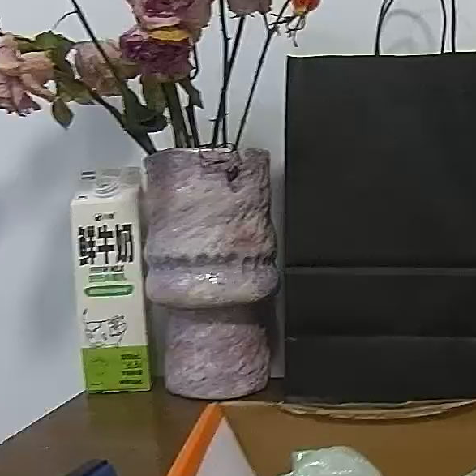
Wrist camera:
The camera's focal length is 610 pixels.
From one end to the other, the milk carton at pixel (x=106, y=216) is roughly 234 mm.
